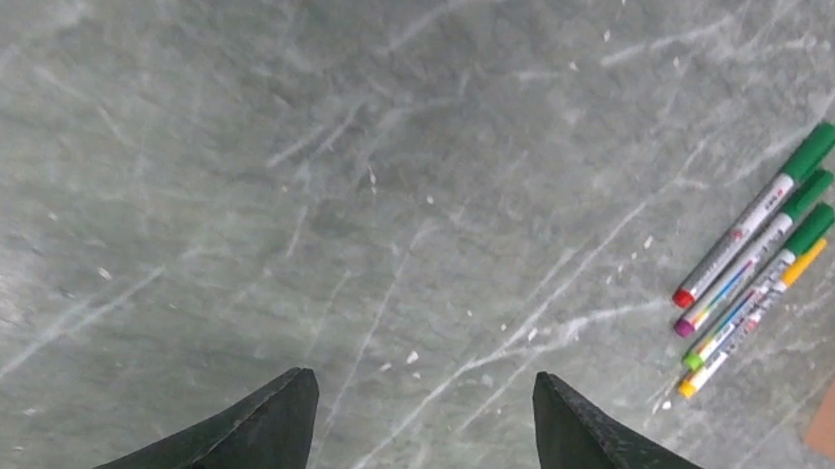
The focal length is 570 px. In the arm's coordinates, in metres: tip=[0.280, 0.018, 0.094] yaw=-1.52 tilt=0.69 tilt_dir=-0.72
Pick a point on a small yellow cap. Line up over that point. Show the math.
Small yellow cap: at (806, 259)
Where the gripper would land: (317, 272)
Gap right in the picture ≈ 0.324 m
Gap up in the picture ≈ -0.043 m, ignoring height (the point only appears above the landing spot because of the viewpoint)
Picture right, in the arm's axes = (cos(yaw), sin(yaw)) = (cos(-1.52), sin(-1.52)) = (0.051, -0.999)
Picture up, in the arm's axes = (-sin(yaw), cos(yaw)) = (0.999, 0.051)
Move = gap right · picture right + gap up · picture up = 0.324 · (0.051, -0.999) + (-0.043) · (0.999, 0.051) = (-0.026, -0.326) m
New position = tip + move = (0.280, 0.018) + (-0.026, -0.326) = (0.254, -0.308) m
Distance to move = √((-0.026)² + (-0.326)²) = 0.327 m
Lined up before the move (within 0.02 m)? 0.327 ≥ 0.02, so no
